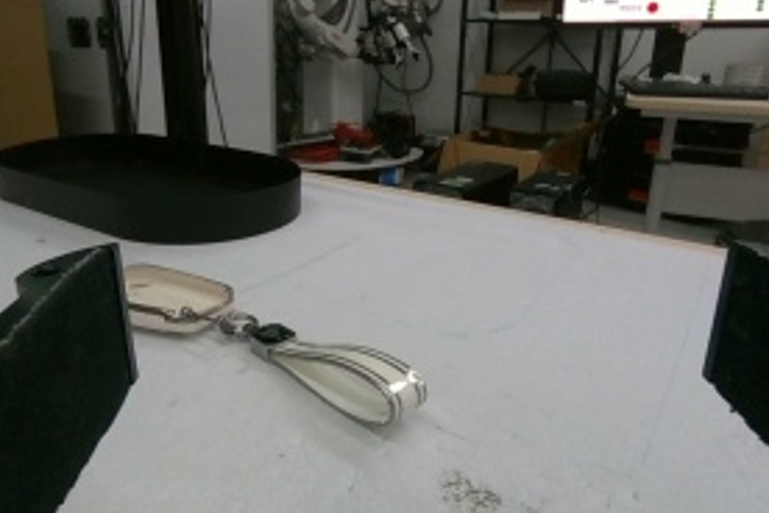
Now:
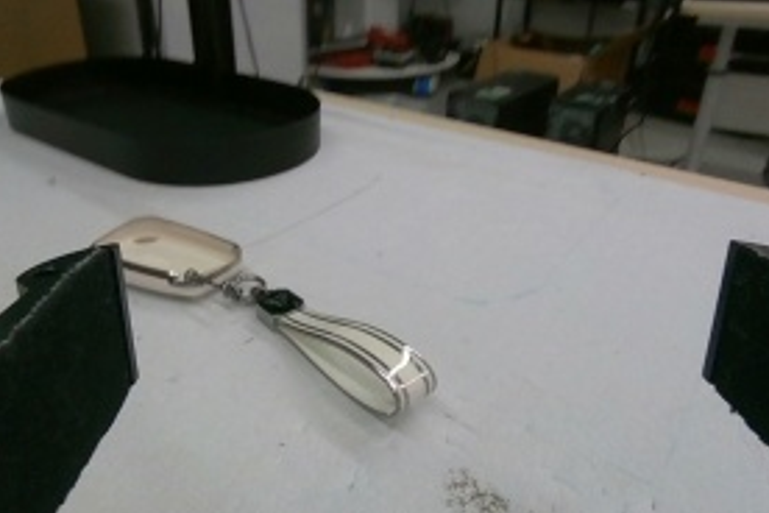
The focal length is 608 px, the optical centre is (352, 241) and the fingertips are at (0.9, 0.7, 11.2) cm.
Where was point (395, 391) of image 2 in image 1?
[389, 397]
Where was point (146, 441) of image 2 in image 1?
[148, 456]
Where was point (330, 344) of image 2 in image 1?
[324, 365]
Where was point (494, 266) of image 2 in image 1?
[472, 305]
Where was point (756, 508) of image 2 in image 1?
[728, 495]
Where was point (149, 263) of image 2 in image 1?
[144, 302]
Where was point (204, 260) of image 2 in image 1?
[197, 301]
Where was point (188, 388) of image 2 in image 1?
[187, 410]
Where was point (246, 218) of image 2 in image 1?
[235, 270]
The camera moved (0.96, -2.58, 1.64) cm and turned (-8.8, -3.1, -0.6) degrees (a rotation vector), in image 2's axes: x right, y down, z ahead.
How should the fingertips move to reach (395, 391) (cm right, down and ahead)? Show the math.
Same point in image 1: (389, 397)
Lens distortion: small
With the camera's turn undone = (389, 397) rotated by (8.8, 3.1, 0.6) degrees = (420, 302)
Parallax in y = 302 - 391 = -89 px
Pixels from centre = 302 - 241 = 61 px
Depth = (focal length * move down - pixels from centre * move ahead) / parallax = (608 * (-2.58) - 61 * 1.64) / (-89) = (-1568.64 - 100.04) / (-89) = -1668.68 / (-89) = 18.7 cm
Right of the camera = (x - centre x) * depth / focal length = (395 - 352) * 18.7 / 608 = 1.3 cm
Down from the camera = (y - centre y) * depth / focal length = (391 - 241) * 18.7 / 608 = 4.6 cm
Offset = (right, down, depth) - fingertips = (1.3, 4.6, 18.7) - (0.9, 0.7, 11.2) = (0.4, 3.9, 7.5) cm
Between the fingers? no
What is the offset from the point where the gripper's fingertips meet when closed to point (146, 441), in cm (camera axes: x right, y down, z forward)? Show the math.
Same point in image 1: (148, 456)
Lens distortion: small
With the camera's turn undone = (148, 456) rotated by (8.8, 3.1, 0.6) degrees = (190, 351)
Parallax in y = 351 - 441 = -90 px
Pixels from centre = 351 - 241 = 110 px
Depth = (focal length * move down - pixels from centre * move ahead) / parallax = (608 * (-2.58) - 110 * 1.64) / (-90) = (-1568.64 - 180.4) / (-90) = -1749.04 / (-90) = 19.4 cm
Right of the camera = (x - centre x) * depth / focal length = (146 - 352) * 19.4 / 608 = -6.6 cm
Down from the camera = (y - centre y) * depth / focal length = (441 - 241) * 19.4 / 608 = 6.4 cm
Offset = (right, down, depth) - fingertips = (-6.6, 6.4, 19.4) - (0.9, 0.7, 11.2) = (-7.5, 5.7, 8.2) cm
Between the fingers? no
